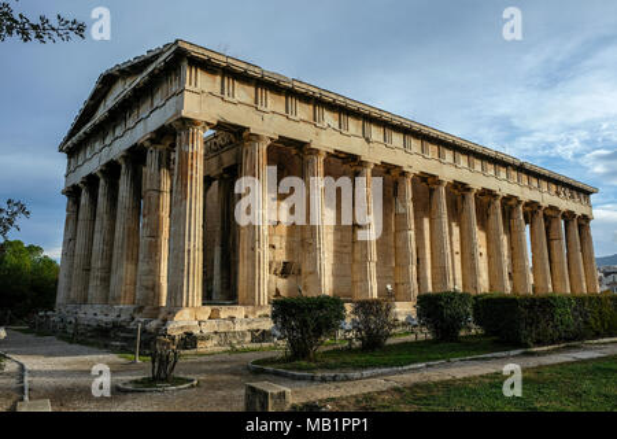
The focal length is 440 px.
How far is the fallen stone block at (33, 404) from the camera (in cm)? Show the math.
Edges: (16, 405), (51, 405)
Physical size ~ 40.1 cm
Size in the image = 51 - 16 = 35 px
Depth = focal length * physical size / size in the image = 440 * 40.1 / 35 = 504.1 cm
